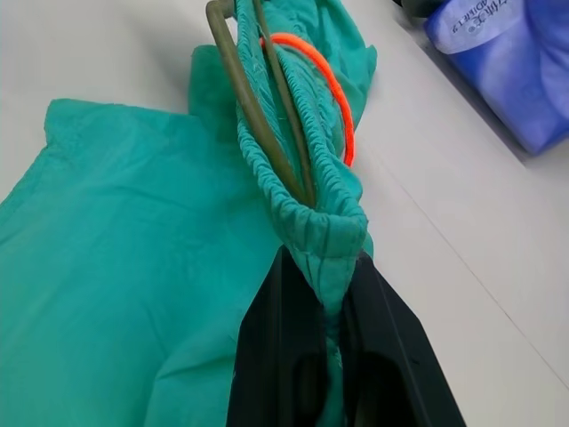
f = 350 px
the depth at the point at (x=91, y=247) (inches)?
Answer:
7.6 inches.
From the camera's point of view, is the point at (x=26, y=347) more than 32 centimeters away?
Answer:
No.
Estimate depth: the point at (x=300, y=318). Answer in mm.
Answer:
62 millimeters.
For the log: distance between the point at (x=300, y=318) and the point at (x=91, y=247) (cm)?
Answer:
17.1 centimeters.
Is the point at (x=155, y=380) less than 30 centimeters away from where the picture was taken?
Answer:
Yes.
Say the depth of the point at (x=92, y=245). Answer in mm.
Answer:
195 millimeters.
